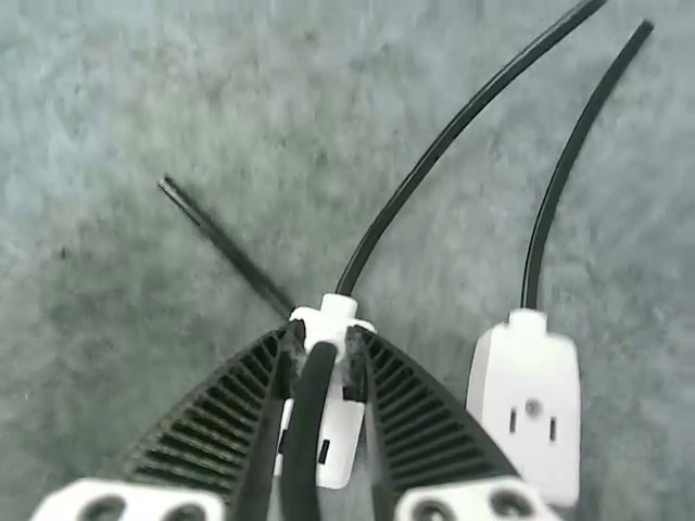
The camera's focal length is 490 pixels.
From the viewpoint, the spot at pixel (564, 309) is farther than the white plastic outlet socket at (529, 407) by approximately 3 centimetres.
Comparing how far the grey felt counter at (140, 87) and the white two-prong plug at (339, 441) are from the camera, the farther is the grey felt counter.
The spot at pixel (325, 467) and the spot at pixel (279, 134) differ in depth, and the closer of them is the spot at pixel (325, 467).
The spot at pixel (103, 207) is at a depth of 18 centimetres.
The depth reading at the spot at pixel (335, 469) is 15 centimetres.
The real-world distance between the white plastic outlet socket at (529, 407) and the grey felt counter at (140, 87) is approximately 18 centimetres.
